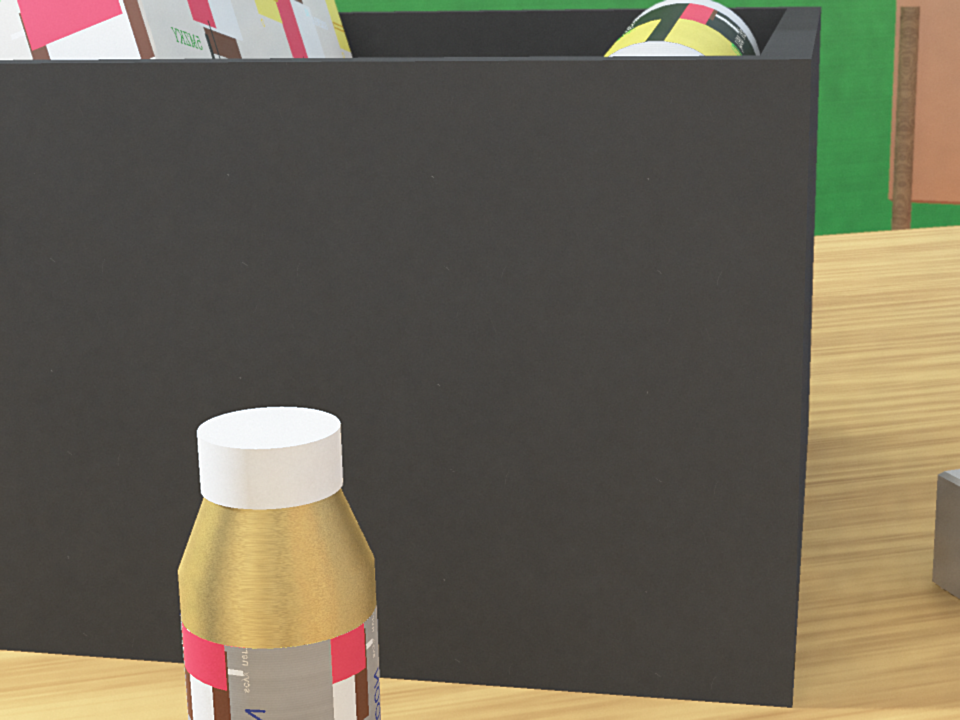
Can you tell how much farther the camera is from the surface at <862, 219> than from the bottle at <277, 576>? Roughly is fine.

362 centimetres

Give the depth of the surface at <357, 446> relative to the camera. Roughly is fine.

45 centimetres

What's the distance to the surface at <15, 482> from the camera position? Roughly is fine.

47 centimetres

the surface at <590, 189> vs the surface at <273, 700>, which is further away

The surface at <590, 189>

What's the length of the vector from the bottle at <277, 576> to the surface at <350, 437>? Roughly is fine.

11 centimetres

